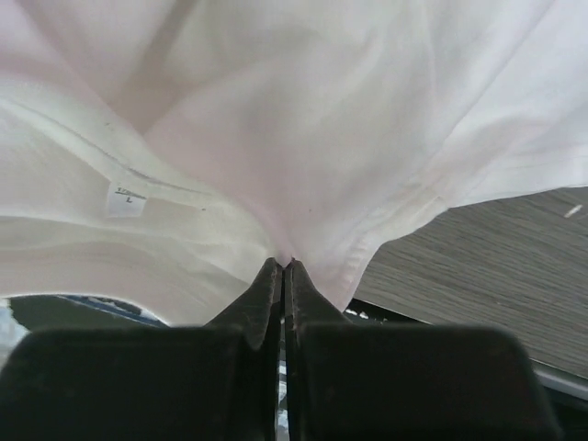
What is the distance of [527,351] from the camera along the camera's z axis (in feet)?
0.76

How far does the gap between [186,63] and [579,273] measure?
9.08 inches

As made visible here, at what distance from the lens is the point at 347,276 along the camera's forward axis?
193mm

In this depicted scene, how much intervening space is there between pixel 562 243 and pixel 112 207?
0.744ft

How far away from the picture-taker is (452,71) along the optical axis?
0.14m

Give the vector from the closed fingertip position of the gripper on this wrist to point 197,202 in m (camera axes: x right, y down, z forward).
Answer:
(-0.038, -0.027, 0.007)

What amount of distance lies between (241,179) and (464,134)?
99 mm

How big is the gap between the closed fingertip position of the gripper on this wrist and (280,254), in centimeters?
1.3

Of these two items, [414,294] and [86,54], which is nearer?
[86,54]

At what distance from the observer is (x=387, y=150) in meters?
0.15

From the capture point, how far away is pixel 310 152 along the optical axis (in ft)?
0.52

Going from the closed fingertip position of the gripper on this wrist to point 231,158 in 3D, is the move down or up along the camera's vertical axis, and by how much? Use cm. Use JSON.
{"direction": "up", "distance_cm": 4.7}

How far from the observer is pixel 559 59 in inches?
5.44

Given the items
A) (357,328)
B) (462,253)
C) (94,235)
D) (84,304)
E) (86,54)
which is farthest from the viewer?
(84,304)

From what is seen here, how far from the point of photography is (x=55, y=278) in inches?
6.71

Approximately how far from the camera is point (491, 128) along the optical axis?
0.16 m

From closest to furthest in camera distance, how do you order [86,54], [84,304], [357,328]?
[357,328]
[86,54]
[84,304]

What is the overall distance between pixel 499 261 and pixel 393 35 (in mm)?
137

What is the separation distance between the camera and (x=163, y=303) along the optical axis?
7.17 inches

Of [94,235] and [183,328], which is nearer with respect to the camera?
[183,328]

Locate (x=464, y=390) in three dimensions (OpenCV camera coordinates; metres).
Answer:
(0.015, 0.014, 0.031)

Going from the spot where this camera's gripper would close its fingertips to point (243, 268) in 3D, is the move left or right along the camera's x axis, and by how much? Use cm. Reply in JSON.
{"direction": "left", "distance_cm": 1.9}

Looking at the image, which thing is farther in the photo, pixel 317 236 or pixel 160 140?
pixel 317 236

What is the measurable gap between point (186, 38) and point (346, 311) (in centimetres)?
17.0

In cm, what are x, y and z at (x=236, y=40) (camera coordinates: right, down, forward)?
(-2.0, -7.2, 14.0)

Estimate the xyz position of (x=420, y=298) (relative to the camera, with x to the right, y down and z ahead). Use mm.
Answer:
(78, 44, 215)
